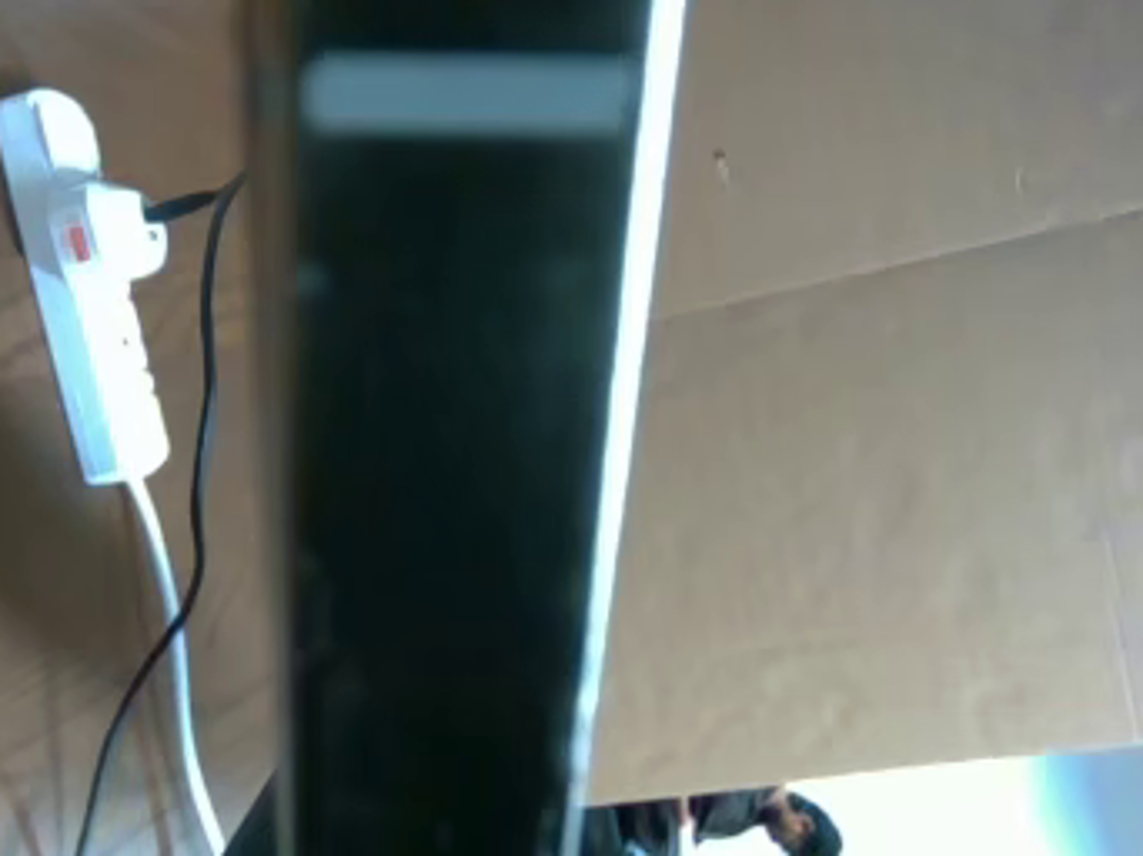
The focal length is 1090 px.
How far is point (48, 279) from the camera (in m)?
0.557
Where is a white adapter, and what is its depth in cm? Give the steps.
Pixel: (88, 239)
Opposite edges: (55, 91), (154, 470)
Size in the image = √((154 − 55)² + (470 − 91)²) = 392 px
Physical size ≈ 20.7 cm
Depth = focal length × physical size ÷ size in the image = 1090 × 20.7 ÷ 392 = 57.6 cm
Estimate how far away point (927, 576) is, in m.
0.873
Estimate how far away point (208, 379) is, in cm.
73.4
